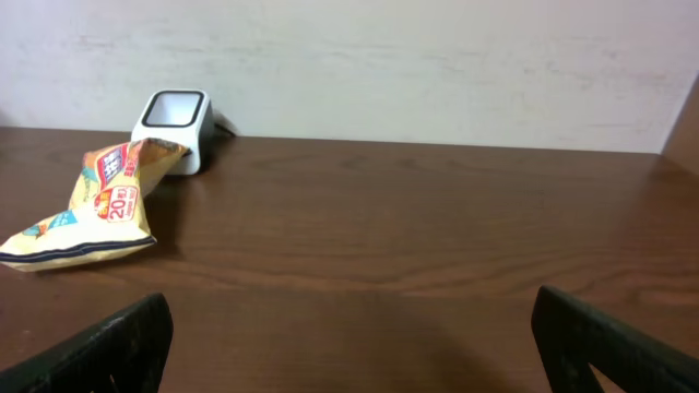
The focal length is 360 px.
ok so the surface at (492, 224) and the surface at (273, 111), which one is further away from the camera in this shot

The surface at (273, 111)

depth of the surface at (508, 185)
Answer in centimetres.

Around 49.5 centimetres

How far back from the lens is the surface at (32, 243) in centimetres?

Around 29.6 centimetres

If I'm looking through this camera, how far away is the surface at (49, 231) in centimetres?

Around 30.3 centimetres

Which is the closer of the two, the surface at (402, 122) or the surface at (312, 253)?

The surface at (312, 253)

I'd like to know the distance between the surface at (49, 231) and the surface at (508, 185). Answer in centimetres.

Around 52.2 centimetres

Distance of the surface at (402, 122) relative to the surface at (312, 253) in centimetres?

Around 32.4 centimetres

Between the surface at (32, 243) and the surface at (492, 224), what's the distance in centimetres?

Around 45.1 centimetres

